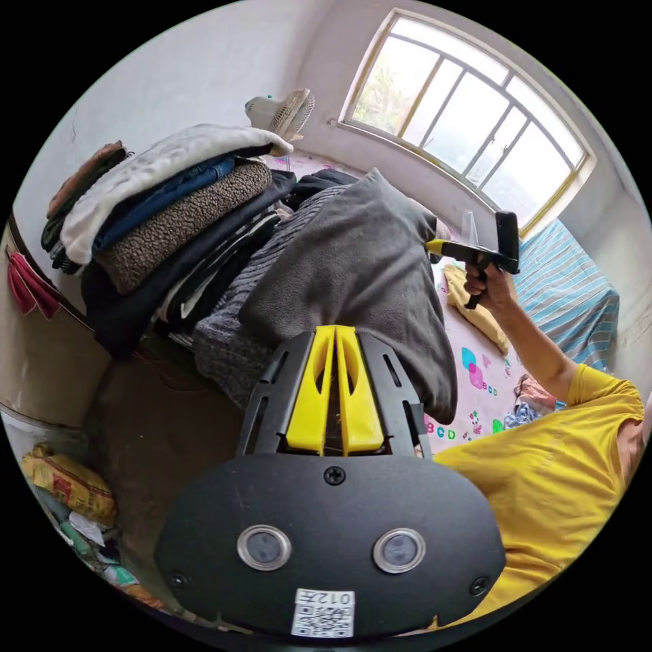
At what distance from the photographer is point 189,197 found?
0.208 metres

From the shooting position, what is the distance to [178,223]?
0.209m

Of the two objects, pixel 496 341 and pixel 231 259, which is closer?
pixel 231 259

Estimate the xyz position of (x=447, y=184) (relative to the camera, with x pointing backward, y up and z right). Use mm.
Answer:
(-1440, 1585, 1273)

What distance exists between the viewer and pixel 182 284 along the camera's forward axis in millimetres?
266

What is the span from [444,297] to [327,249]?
3.454 ft

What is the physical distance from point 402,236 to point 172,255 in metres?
0.371

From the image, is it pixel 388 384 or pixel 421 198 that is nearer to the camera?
pixel 388 384

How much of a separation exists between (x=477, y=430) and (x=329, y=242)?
3.451ft

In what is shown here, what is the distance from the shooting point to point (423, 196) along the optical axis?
5.434 ft

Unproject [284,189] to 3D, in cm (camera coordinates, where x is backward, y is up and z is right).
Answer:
(-41.0, 37.4, -11.8)

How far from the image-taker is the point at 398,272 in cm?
23.6

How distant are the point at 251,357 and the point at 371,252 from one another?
0.199 meters

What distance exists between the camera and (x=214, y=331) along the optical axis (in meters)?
0.221

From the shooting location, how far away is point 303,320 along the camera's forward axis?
7.78 inches

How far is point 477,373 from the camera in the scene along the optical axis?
84.5 cm

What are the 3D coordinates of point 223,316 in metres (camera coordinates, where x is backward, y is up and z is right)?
(-0.227, 0.020, -0.139)

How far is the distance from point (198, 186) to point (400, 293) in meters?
0.349

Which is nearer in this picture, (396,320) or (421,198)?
(396,320)

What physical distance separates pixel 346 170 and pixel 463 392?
2.188 metres

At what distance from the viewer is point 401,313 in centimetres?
21.4

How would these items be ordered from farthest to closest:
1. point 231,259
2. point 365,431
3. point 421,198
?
1. point 421,198
2. point 231,259
3. point 365,431

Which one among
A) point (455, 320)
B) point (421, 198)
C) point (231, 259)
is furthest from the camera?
point (421, 198)
